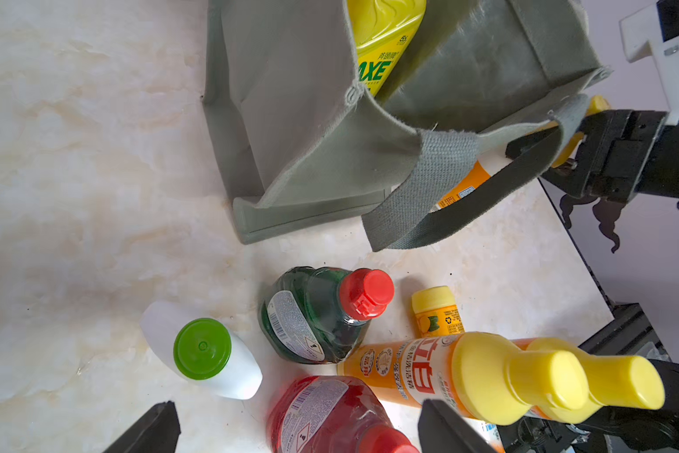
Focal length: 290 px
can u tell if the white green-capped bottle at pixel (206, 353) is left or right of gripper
left

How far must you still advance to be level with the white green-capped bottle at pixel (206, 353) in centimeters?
4.5cm

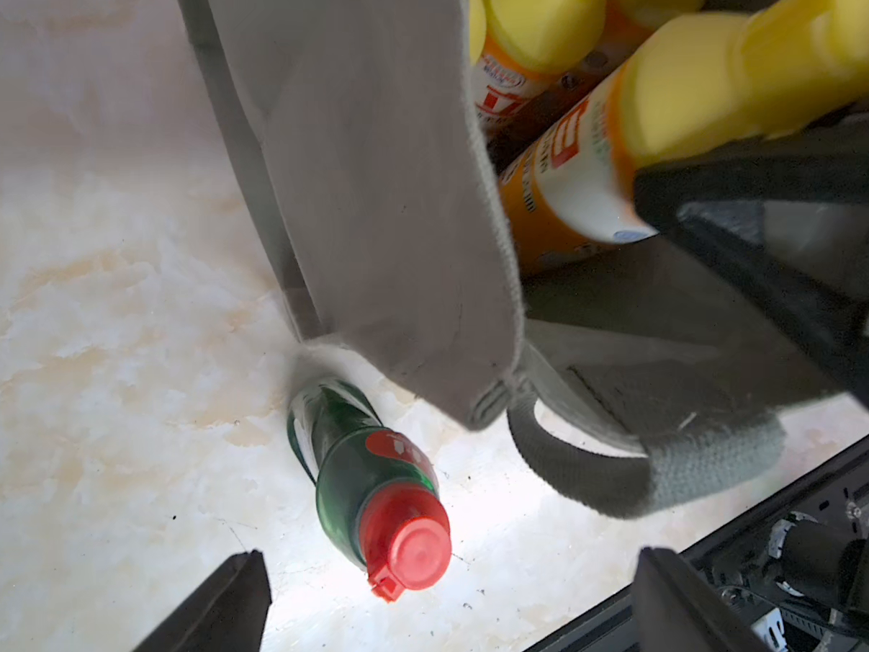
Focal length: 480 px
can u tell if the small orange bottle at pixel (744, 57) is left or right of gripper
right

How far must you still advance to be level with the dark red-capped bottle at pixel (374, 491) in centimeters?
6.3cm

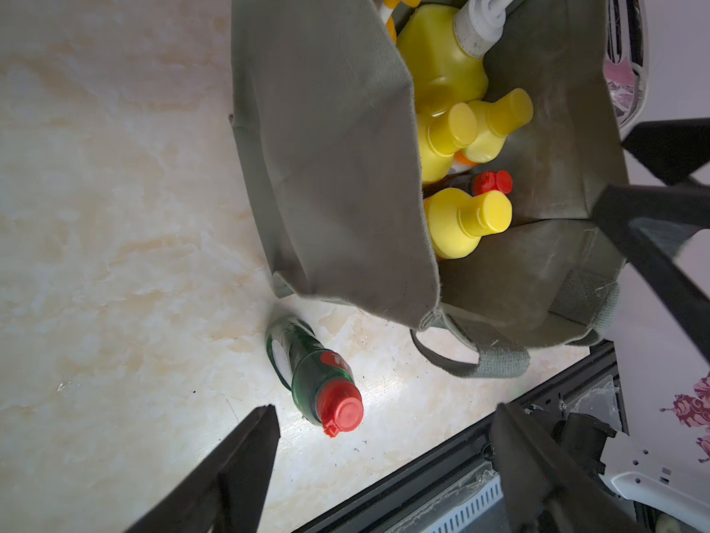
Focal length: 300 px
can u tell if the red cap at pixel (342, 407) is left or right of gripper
left

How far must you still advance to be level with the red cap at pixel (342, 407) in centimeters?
6.9cm

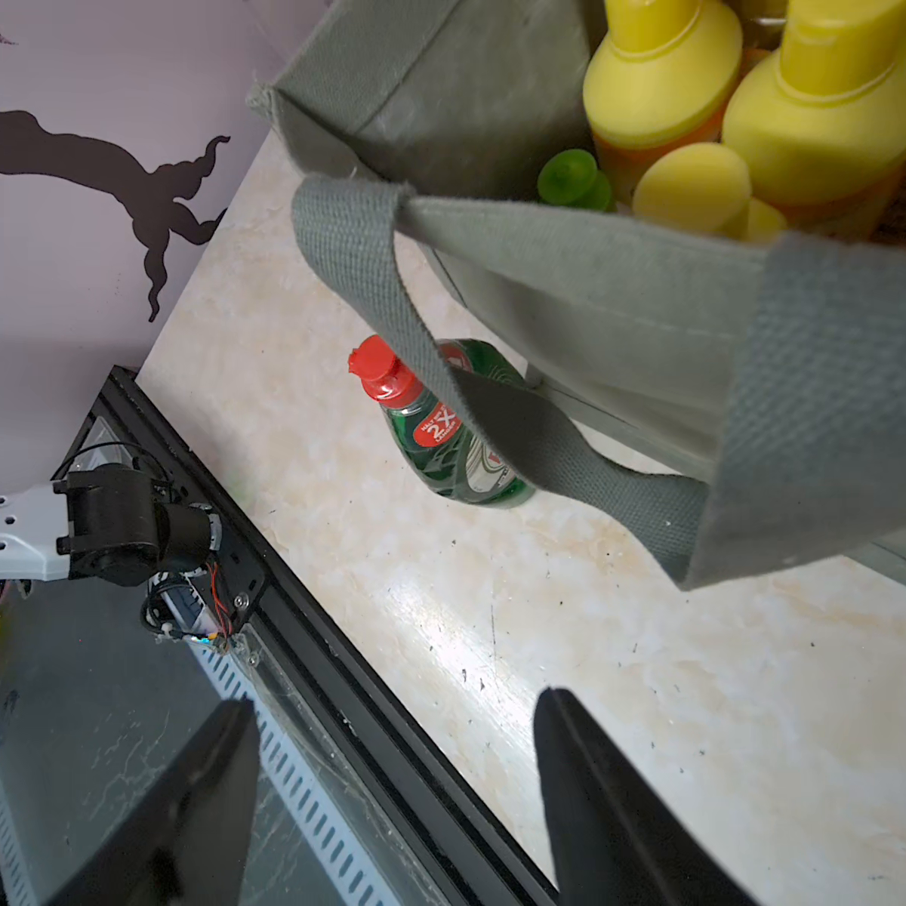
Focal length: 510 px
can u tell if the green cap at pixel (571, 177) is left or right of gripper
right

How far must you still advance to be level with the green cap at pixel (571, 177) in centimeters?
16.6cm

